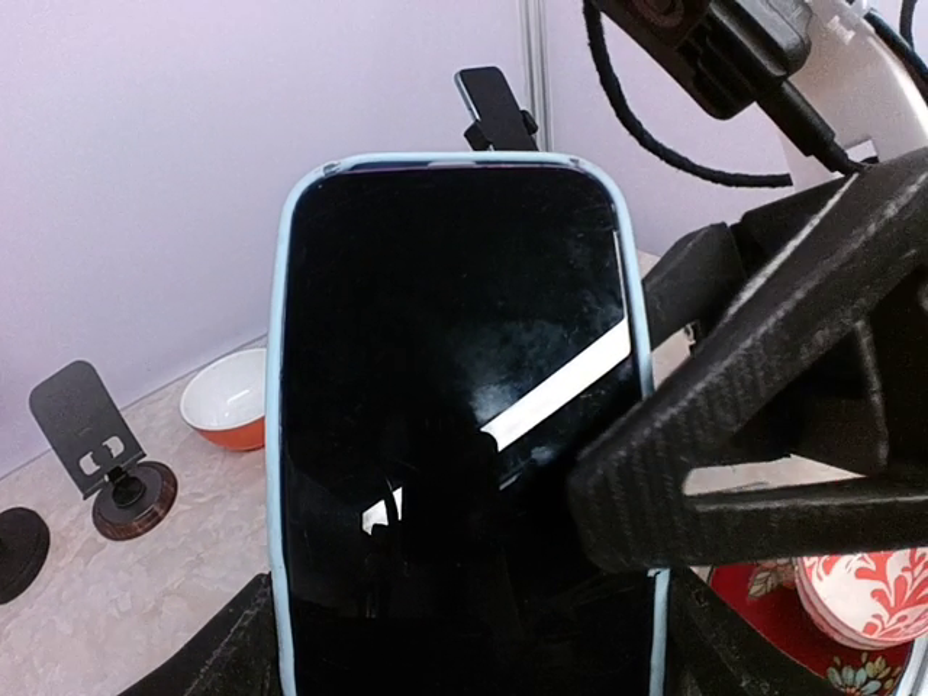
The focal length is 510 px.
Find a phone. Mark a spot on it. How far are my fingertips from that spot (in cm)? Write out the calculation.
Where the fingertips would meet: pixel (471, 602), depth ≈ 9.4 cm
Phone: pixel (458, 337), depth ≈ 9.5 cm
Forward = object depth - fingertip depth = 9.5 - 9.4 = 0.1 cm
Right of the fingertips ≈ -0.2 cm
Down from the fingertips ≈ -5.3 cm
Total distance = sqrt(forward^2 + right^2 + down^2) = sqrt(0.1^2 + (-0.2)^2 + (-5.3)^2) = 5.3 cm
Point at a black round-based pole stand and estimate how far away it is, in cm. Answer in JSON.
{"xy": [134, 500], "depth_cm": 37.3}
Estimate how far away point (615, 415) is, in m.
0.092
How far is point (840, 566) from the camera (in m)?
0.251
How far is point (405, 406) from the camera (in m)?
0.093
